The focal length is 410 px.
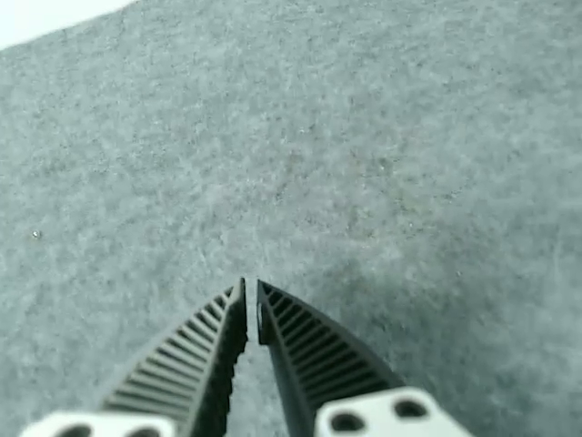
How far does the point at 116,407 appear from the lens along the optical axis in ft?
0.253

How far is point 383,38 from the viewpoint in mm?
277

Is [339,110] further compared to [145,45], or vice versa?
[145,45]

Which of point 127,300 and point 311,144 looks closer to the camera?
point 127,300

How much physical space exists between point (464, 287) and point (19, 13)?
47.7 cm

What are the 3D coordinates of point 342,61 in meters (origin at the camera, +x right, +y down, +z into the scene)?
(0.036, -0.106, 0.275)

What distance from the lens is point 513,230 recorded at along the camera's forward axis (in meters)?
0.188

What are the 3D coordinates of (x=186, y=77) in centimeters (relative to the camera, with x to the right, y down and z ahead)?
(-7.5, -10.4, 30.3)

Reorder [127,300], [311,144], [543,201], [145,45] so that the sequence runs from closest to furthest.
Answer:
1. [543,201]
2. [127,300]
3. [311,144]
4. [145,45]

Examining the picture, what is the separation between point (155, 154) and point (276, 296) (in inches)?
7.15

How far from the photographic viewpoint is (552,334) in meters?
0.163

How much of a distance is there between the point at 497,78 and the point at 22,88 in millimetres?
362

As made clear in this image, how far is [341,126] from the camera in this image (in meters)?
0.245

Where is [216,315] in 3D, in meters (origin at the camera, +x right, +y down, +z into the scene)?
(-0.019, 0.025, 0.109)

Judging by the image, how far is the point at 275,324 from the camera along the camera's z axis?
104 millimetres

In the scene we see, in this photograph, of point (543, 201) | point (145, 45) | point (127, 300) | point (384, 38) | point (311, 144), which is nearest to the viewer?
point (543, 201)

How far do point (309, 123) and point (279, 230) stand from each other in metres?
0.076

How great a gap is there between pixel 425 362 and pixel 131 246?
0.164 m

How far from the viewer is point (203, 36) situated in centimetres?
32.6

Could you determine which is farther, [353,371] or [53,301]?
[53,301]

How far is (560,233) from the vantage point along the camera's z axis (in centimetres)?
18.3

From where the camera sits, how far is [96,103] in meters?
0.310

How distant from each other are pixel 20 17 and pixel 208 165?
1.024ft
